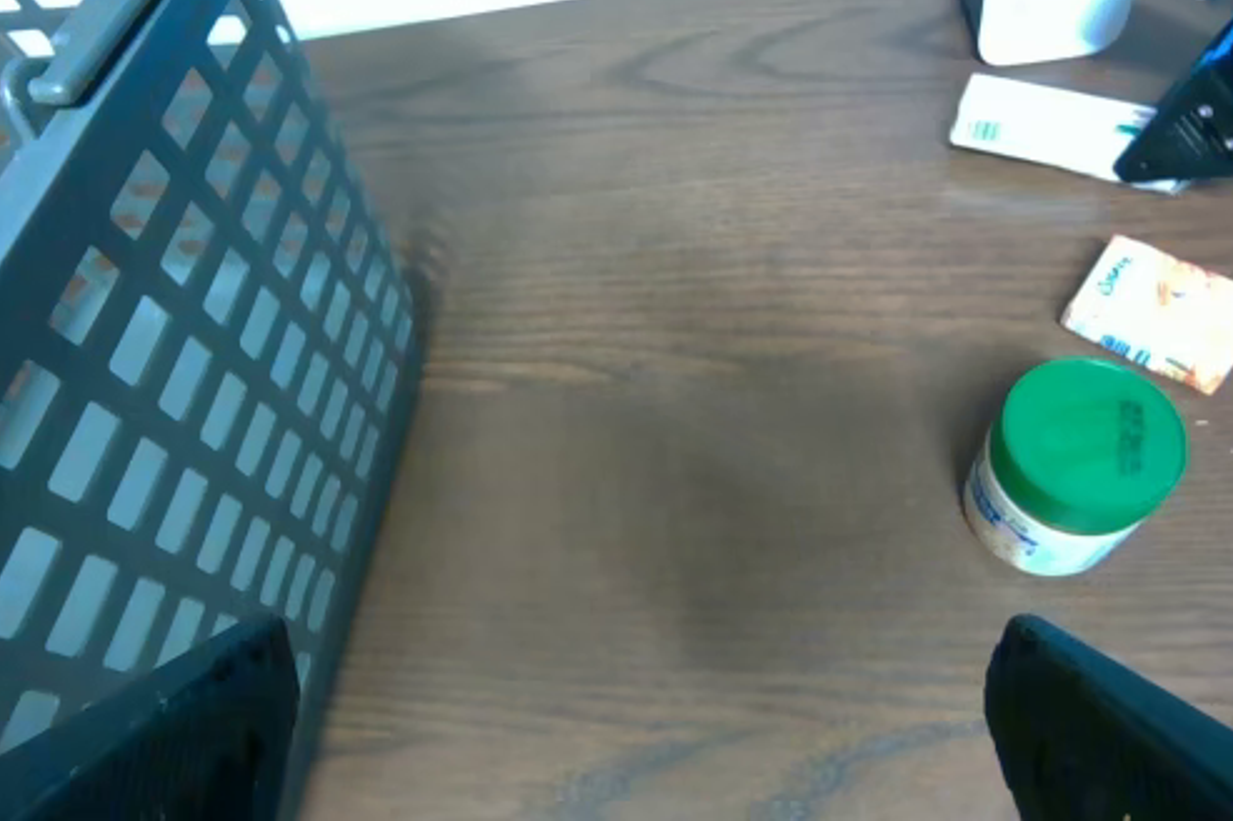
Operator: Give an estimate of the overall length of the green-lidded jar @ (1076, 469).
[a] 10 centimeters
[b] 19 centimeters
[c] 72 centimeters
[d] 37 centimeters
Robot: a
